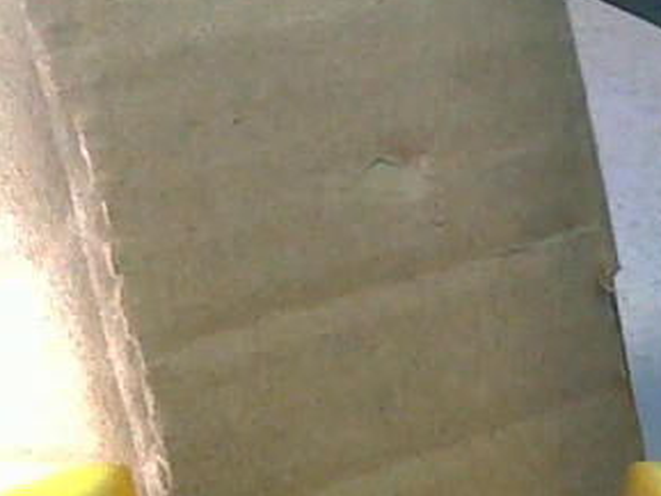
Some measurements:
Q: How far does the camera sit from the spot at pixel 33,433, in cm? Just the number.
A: 10.9
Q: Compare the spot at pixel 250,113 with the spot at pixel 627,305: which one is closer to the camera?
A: spot at pixel 250,113
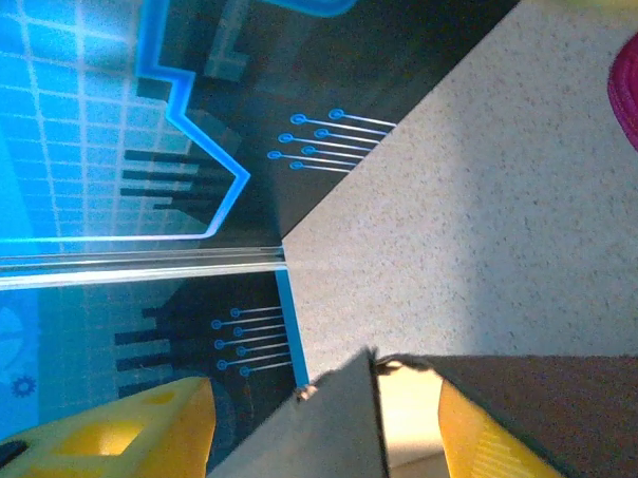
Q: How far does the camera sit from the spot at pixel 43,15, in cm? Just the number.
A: 29.2
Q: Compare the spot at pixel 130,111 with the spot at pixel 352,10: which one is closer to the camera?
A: spot at pixel 352,10
